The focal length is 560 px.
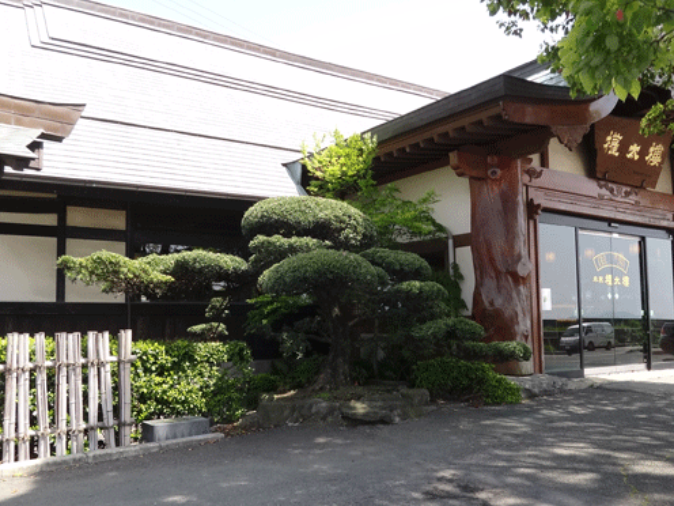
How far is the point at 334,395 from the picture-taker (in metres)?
6.99

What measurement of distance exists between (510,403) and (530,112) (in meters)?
3.93

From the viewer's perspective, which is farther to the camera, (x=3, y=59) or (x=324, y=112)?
(x=324, y=112)

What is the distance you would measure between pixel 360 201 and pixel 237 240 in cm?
229

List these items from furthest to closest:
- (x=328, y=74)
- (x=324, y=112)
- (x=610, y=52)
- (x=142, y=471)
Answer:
(x=328, y=74)
(x=324, y=112)
(x=142, y=471)
(x=610, y=52)

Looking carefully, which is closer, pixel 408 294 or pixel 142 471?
pixel 142 471

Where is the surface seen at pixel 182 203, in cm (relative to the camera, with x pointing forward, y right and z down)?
(878, -239, -76)

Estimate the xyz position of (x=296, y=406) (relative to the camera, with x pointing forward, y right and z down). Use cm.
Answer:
(676, -49, 186)

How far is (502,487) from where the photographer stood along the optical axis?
4.09 metres

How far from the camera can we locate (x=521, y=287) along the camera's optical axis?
822cm

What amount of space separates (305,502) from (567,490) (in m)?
1.89

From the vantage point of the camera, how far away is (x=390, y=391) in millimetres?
7254

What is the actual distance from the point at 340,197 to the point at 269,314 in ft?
9.83

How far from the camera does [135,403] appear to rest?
5970 millimetres

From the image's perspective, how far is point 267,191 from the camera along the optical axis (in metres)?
9.56

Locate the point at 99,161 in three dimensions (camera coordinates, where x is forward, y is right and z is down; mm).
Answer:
(8374, -3489, -1344)

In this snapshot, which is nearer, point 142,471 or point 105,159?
point 142,471

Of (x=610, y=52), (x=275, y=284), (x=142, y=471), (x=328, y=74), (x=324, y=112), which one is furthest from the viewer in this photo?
(x=328, y=74)

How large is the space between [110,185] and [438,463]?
5786 millimetres

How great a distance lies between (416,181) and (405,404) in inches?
175

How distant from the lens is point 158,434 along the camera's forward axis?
583 centimetres

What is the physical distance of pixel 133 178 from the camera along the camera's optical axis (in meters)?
8.21

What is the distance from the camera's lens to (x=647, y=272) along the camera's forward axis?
1089 cm
